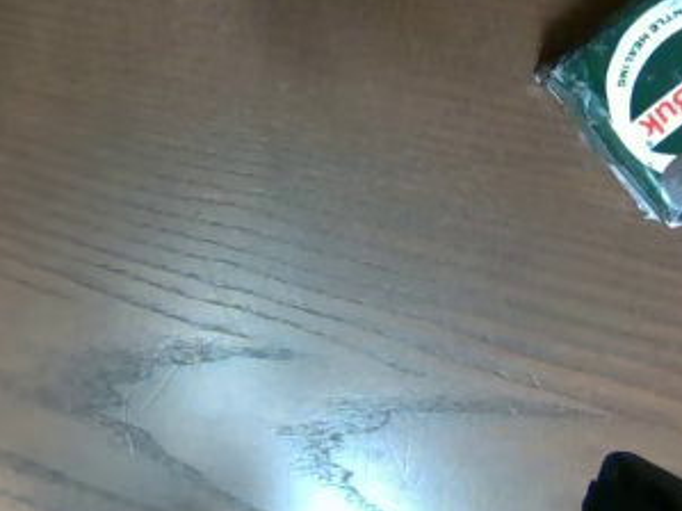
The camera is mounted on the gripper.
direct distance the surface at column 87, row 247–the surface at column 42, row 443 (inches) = 3
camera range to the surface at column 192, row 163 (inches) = 10
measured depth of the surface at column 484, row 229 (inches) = 11
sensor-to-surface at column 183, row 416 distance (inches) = 11
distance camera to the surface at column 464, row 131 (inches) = 10
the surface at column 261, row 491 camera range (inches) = 11
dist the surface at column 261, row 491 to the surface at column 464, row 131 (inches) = 6
